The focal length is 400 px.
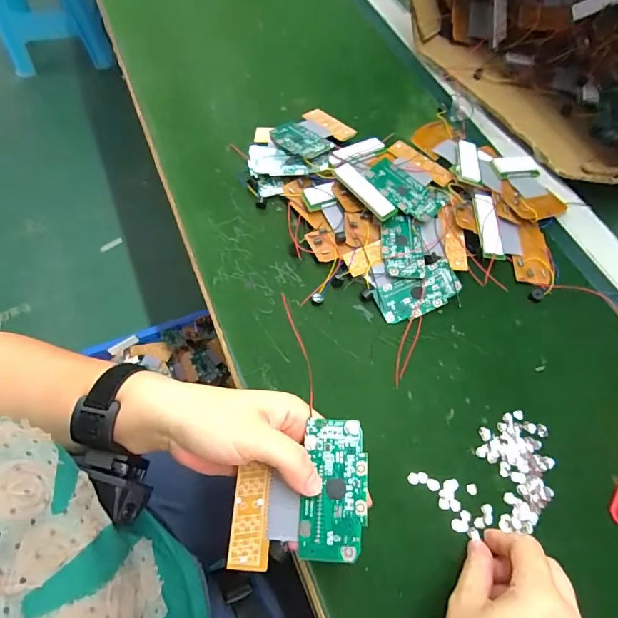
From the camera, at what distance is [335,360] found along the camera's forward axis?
1.237 feet

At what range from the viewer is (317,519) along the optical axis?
0.261 m

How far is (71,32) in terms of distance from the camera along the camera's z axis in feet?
4.969

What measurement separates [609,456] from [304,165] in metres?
0.399

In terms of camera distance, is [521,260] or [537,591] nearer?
[537,591]

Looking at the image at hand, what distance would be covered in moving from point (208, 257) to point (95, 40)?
1631 mm

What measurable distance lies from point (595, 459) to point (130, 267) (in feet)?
4.643

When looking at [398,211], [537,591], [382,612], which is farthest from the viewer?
[398,211]

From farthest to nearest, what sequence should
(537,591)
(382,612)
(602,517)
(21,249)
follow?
1. (21,249)
2. (602,517)
3. (382,612)
4. (537,591)

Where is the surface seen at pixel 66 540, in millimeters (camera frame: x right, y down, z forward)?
(-135, 128, 224)

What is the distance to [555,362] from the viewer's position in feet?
1.268

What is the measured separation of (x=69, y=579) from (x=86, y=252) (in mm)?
1369

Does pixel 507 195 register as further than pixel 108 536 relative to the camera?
Yes

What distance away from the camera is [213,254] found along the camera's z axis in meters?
0.420

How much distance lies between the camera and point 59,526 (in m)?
0.226

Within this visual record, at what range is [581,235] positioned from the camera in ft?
1.484

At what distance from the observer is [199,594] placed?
38.2 centimetres

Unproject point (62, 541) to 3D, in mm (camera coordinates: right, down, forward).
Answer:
(-135, 128, 222)

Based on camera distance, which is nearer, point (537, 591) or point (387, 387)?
point (537, 591)

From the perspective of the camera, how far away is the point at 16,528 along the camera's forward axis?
20.6 centimetres

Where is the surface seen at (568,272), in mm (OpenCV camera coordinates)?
(280, -40, 437)

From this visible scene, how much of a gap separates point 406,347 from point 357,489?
153mm

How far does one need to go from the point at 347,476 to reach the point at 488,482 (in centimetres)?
14.1
